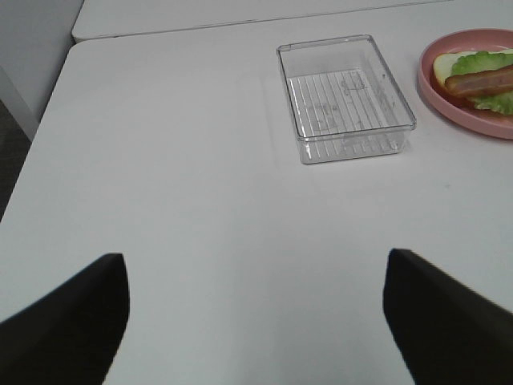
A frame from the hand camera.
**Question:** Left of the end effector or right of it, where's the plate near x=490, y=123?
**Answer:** right

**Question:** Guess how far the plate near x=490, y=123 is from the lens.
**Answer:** 464 millimeters

